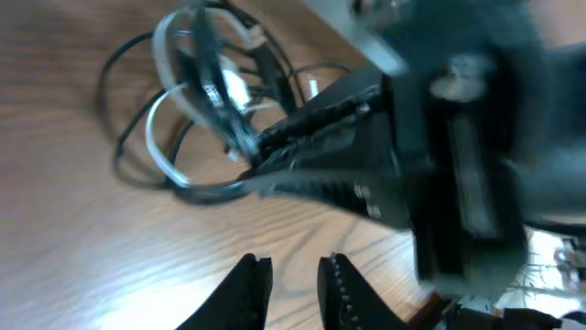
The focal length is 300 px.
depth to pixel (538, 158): 7.8 centimetres.
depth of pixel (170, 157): 28.7 centimetres.
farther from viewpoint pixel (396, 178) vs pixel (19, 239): Pixel (19, 239).
